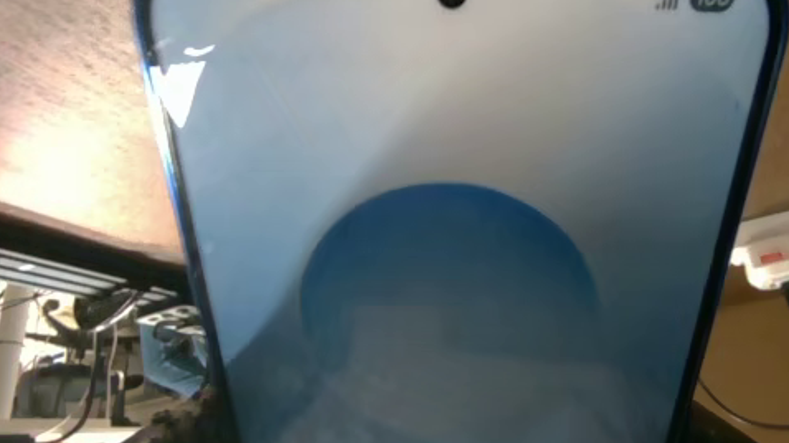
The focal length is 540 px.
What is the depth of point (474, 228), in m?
0.072
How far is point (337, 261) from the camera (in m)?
0.074
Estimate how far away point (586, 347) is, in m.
0.079
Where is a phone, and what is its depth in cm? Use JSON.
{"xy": [458, 118], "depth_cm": 6.6}
